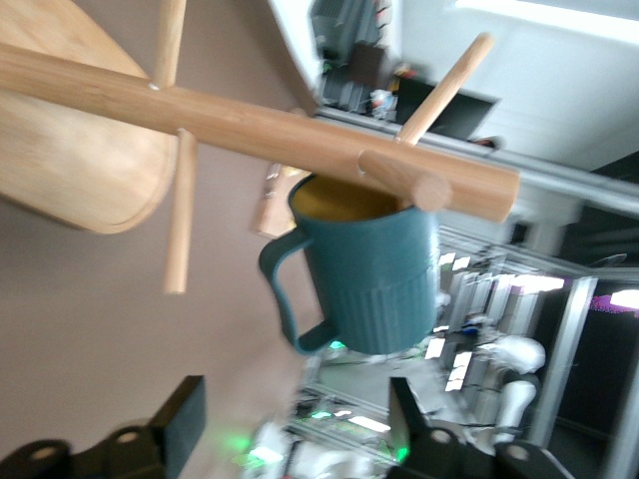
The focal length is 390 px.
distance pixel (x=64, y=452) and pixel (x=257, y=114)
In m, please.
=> 0.143
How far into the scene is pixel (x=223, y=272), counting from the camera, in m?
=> 0.631
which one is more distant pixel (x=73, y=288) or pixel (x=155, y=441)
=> pixel (x=73, y=288)
